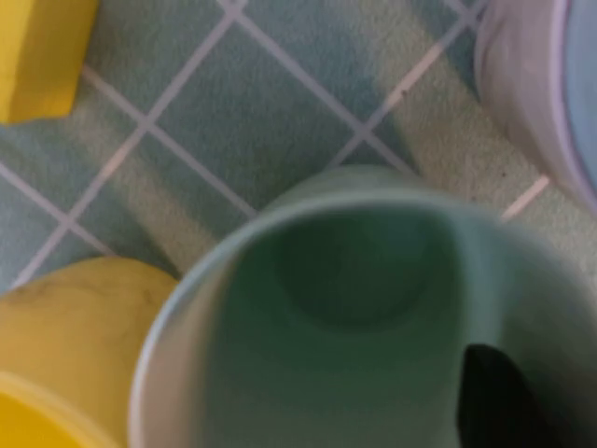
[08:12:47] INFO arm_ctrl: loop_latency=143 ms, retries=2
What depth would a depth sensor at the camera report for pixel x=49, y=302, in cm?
That's 13.0 centimetres.
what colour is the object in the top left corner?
it's yellow.
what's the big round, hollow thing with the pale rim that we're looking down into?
a cup
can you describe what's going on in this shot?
it's a close-up looking down at a few cups on a surface with a grid of pale lines. one cup fills much of the lower part of the view, with others partly cut off at the sides and a yellow object in a top corner. a dark, blurry shape pokes in near the bottom right.
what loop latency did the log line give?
143 ms
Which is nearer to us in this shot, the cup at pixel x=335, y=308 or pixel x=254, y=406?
Pixel x=254, y=406, it seems.
